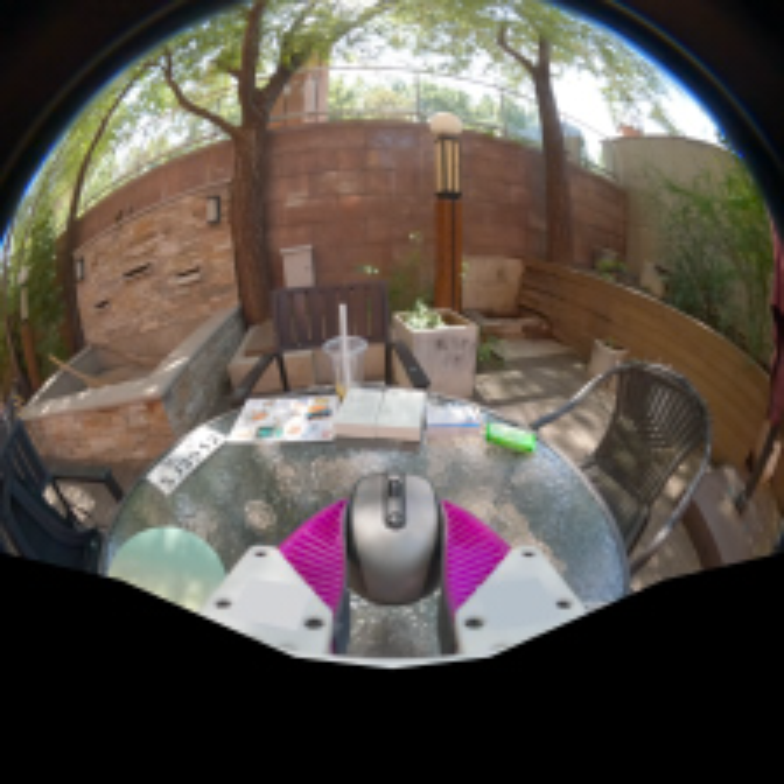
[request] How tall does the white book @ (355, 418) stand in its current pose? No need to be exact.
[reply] It's 3 cm tall.
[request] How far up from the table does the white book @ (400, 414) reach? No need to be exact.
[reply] It stands 3 cm high.
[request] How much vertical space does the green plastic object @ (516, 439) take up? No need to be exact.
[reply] I'd say 2 cm.
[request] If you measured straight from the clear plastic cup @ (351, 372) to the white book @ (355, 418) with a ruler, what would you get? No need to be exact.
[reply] Estimated: 13 cm.
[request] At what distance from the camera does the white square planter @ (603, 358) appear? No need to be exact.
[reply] About 209 cm from the camera.
